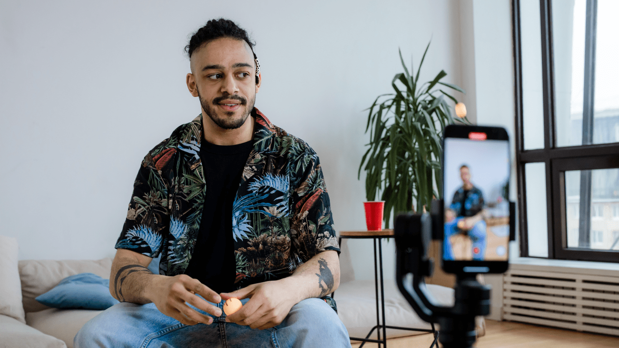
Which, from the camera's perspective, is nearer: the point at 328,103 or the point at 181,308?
the point at 181,308

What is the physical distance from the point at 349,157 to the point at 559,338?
5.53 ft

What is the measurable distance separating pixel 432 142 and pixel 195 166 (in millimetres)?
1935

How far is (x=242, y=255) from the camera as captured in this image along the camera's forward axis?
121 centimetres

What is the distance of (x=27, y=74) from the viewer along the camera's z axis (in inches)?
91.0

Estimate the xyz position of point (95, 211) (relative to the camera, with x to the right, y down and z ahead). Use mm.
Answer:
(-1128, 200, 2438)

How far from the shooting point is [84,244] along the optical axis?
2.40m

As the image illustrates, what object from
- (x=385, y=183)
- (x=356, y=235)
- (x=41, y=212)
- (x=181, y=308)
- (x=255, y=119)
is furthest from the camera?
(x=385, y=183)

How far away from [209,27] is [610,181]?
298 cm

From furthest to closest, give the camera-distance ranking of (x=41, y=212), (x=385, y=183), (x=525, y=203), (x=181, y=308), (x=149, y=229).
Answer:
(x=525, y=203), (x=385, y=183), (x=41, y=212), (x=149, y=229), (x=181, y=308)

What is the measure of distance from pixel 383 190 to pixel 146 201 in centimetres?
225

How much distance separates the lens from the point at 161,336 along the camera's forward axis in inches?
39.8

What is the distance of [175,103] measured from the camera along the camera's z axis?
2691 millimetres

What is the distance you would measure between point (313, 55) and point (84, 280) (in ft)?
6.50

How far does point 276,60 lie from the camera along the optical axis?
302 centimetres

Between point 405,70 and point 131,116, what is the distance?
167 cm

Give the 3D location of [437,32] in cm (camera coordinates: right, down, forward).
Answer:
(102, -113, 367)

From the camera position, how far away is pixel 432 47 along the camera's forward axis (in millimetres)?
3645

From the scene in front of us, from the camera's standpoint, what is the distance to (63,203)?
93.0 inches

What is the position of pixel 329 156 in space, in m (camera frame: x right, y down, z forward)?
(0.13, -0.12, 3.15)

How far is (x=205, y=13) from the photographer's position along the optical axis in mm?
2811

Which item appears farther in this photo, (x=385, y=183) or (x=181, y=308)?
(x=385, y=183)

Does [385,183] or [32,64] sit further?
[385,183]
